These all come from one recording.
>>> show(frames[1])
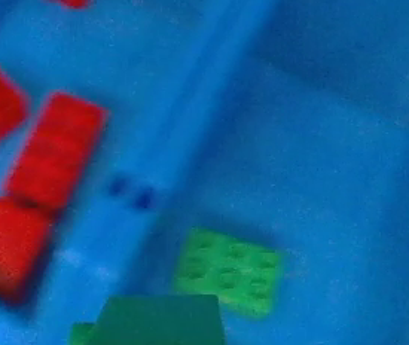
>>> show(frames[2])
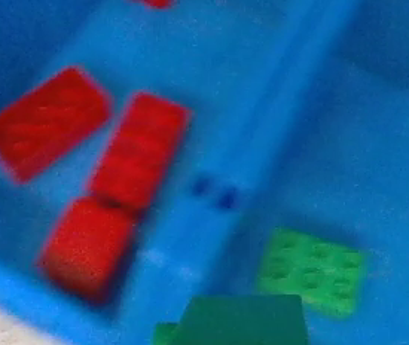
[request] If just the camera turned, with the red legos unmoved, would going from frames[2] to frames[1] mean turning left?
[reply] no
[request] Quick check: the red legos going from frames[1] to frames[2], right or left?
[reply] right
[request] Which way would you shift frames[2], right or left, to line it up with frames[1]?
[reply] left
